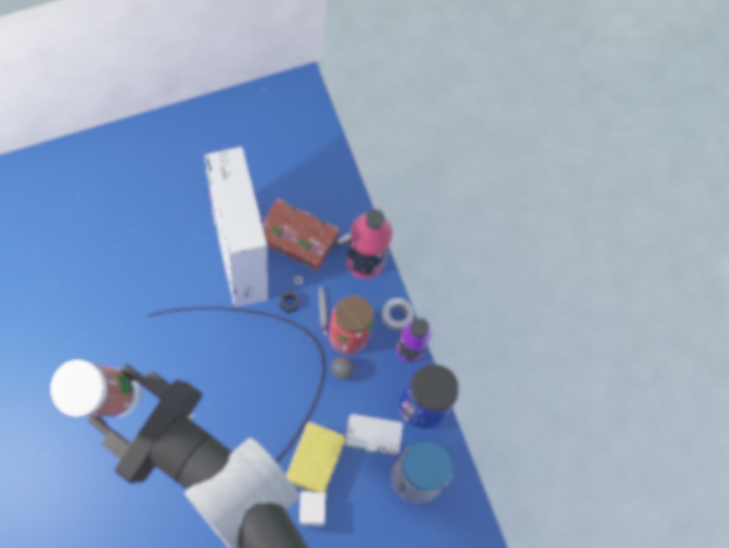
what is distance of the sponge @ (x=315, y=459) to the camera
Round it.
142 cm
Give me the range from the camera to the card @ (x=374, y=435). Round it.
148 cm
Depth check: which is nearer the camera, the surface at (x=466, y=396) or the box @ (x=239, y=226)?
The box @ (x=239, y=226)
How far does the surface at (x=312, y=437) lie from the point of view of this shot? Round it.
143 cm
the camera and the surface at (x=295, y=241) more than 80 cm apart? Return a boolean.
True
